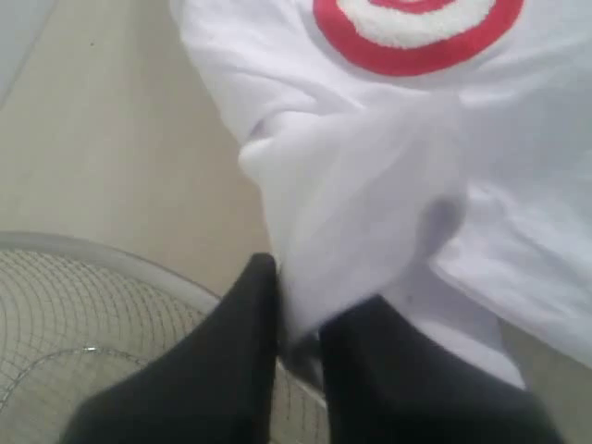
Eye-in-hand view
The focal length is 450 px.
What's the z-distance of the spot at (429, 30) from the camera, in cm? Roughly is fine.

19 cm.

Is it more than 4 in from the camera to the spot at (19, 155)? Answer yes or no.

Yes.

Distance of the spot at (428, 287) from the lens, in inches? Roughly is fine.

7 in.

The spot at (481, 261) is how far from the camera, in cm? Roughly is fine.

17 cm.

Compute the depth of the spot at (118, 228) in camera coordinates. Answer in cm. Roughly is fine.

24 cm.

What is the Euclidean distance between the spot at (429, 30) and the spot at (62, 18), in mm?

241 mm.

